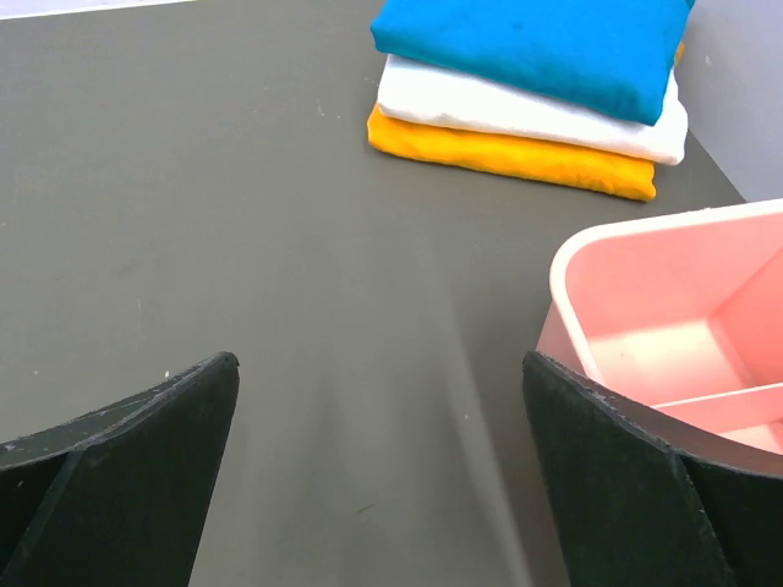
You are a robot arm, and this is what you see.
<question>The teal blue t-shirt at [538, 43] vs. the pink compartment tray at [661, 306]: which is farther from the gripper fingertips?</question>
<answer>the teal blue t-shirt</answer>
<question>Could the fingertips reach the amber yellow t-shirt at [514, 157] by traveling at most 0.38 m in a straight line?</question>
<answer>yes</answer>
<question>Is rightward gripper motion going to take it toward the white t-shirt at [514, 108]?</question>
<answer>yes</answer>
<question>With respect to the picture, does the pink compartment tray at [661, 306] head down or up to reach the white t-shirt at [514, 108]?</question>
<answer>up</answer>
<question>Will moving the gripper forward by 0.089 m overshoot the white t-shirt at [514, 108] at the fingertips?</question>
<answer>no</answer>
